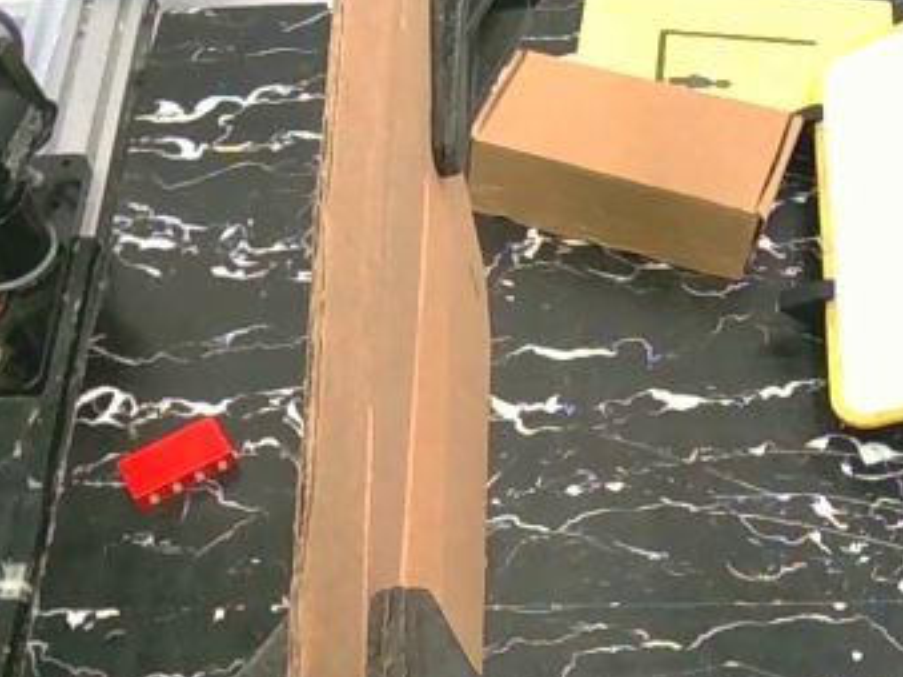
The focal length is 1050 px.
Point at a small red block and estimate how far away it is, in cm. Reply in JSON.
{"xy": [161, 470], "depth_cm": 56.6}
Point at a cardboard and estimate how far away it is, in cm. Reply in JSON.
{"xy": [616, 161], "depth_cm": 61.9}
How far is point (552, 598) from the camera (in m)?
0.53
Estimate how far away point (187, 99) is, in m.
0.74
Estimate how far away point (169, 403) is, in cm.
60.5
